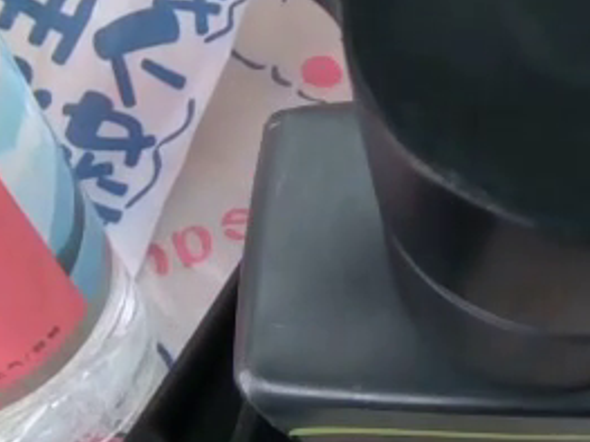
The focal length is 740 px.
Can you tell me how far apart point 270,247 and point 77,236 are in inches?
2.76

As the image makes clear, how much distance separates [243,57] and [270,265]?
0.522 feet

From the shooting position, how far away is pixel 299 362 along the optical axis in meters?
0.073

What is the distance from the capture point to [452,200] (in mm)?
44

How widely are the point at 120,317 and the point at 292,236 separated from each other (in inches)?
3.61

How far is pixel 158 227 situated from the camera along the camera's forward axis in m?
0.205

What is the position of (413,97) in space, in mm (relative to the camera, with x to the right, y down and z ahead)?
(8, -8, 46)

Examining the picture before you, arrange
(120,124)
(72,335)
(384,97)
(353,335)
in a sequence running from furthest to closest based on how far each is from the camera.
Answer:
(120,124) > (72,335) > (353,335) > (384,97)

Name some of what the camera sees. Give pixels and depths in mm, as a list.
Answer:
- dark grey bottle [541, 337]: 54 mm

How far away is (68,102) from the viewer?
20.8 centimetres

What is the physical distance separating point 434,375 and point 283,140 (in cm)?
3.2

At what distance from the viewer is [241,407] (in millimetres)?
90

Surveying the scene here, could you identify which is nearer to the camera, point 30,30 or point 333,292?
point 333,292

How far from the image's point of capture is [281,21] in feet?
0.764

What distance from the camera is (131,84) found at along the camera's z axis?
21.1cm

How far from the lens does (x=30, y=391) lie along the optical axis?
0.473ft

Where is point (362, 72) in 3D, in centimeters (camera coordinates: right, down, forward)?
(0.4, -1.0, 4.8)

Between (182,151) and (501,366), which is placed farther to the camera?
(182,151)
